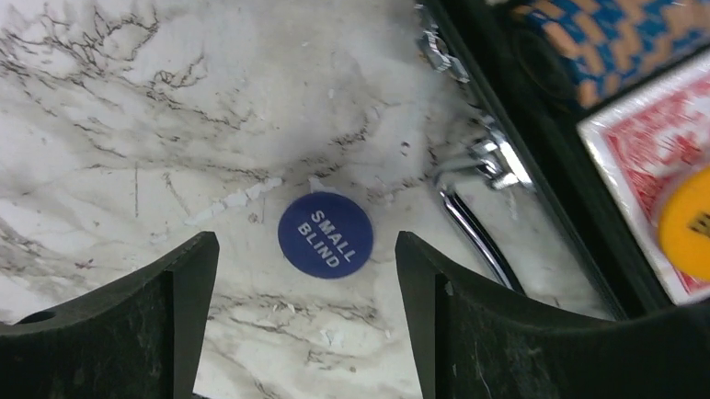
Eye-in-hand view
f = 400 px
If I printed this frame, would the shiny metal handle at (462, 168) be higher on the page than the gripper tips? Yes.
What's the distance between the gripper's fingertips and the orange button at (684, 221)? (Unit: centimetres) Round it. From the end effector fingertips to the orange button at (684, 221) it is 13 cm.
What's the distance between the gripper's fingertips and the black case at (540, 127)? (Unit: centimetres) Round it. From the end effector fingertips to the black case it is 9 cm.
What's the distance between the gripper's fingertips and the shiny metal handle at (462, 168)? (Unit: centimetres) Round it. From the end effector fingertips to the shiny metal handle at (462, 168) it is 8 cm.
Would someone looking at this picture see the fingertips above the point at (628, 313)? Yes.
